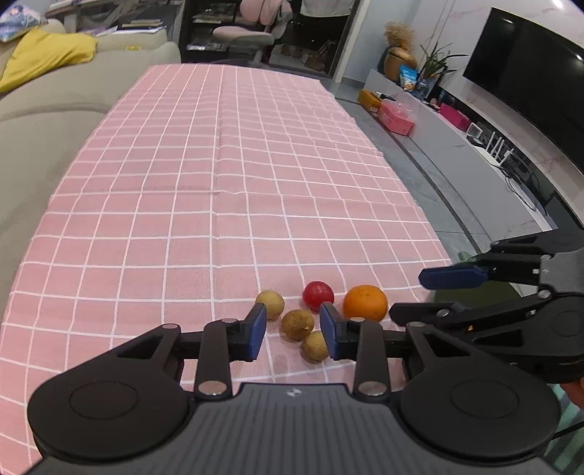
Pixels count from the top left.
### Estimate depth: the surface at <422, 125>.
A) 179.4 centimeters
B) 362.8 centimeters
A)

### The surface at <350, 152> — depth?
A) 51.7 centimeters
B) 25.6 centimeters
A)

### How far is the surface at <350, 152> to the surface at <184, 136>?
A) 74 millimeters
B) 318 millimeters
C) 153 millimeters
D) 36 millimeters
B)

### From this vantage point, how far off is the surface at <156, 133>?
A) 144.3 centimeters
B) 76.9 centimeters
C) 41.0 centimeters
C)

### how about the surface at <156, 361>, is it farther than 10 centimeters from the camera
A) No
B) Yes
A)

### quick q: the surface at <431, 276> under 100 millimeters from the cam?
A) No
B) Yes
A)

